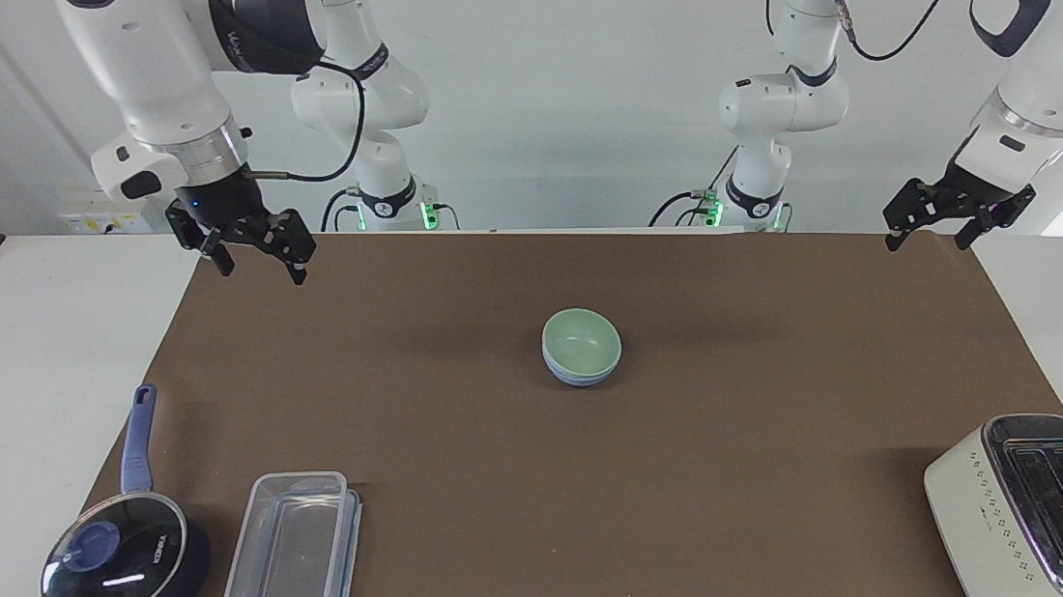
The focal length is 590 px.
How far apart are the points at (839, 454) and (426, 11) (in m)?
1.38
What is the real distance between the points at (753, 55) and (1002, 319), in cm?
92.7
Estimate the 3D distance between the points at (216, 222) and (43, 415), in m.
0.67
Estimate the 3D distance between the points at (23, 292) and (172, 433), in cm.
49.4
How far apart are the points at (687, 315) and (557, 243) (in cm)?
31.2
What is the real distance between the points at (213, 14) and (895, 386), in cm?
108.8
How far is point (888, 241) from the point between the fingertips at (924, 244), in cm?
5.9
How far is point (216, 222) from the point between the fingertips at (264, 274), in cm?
12.7
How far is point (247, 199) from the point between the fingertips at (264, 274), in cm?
14.0
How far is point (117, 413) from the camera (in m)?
0.97
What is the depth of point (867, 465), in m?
0.95
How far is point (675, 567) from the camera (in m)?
0.86
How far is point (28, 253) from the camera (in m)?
1.18
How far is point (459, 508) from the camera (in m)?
0.90
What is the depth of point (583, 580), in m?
0.84
